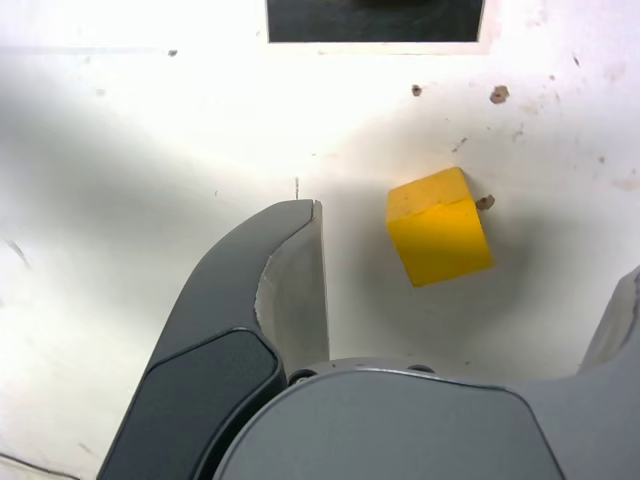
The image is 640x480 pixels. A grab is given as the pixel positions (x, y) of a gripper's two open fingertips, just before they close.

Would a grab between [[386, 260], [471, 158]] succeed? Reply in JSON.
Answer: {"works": true}

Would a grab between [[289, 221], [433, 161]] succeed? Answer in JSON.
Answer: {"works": false, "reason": "slips"}

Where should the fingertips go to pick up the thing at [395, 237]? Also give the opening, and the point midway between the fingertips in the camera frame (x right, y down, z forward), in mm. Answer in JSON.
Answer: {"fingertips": [[379, 237], [496, 199]], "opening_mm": 64, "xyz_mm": [64, -11, 211]}

